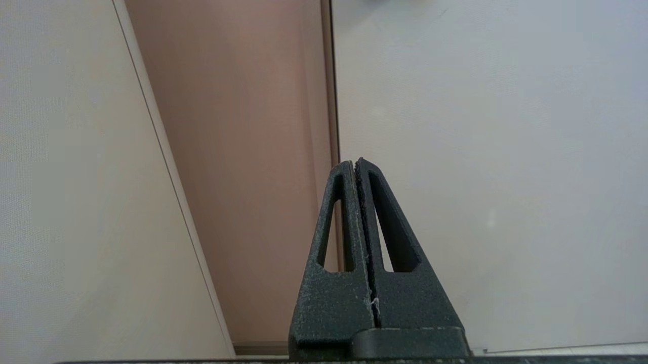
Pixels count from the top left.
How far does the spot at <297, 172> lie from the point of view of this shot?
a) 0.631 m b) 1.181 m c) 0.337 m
a) 0.631 m
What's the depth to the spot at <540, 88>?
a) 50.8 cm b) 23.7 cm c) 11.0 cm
a) 50.8 cm
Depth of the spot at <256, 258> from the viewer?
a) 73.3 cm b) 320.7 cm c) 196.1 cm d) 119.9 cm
a) 73.3 cm
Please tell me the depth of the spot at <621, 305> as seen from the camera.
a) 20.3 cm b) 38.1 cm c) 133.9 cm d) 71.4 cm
d) 71.4 cm
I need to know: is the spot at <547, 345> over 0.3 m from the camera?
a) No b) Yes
b) Yes
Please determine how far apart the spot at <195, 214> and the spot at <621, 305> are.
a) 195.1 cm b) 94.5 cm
b) 94.5 cm
